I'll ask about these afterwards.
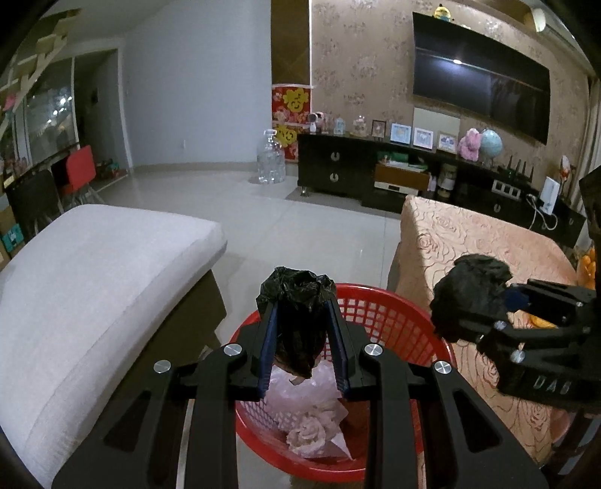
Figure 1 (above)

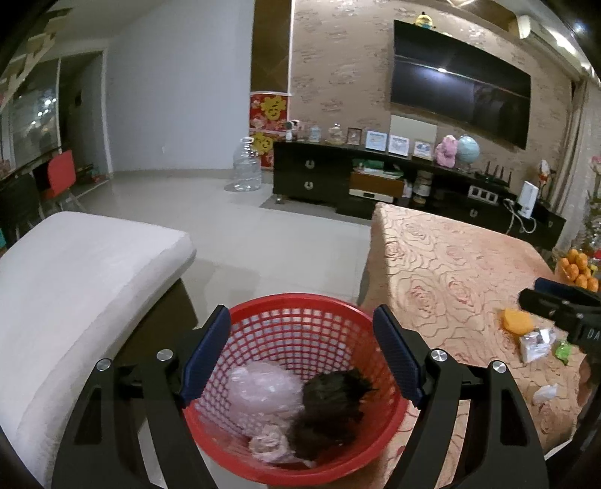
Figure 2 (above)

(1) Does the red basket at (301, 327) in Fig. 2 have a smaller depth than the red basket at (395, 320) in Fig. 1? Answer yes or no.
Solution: No.
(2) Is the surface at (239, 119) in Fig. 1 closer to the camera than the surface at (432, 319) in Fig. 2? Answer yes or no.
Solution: No.
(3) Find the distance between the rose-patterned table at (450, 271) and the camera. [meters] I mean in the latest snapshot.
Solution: 0.4 metres.
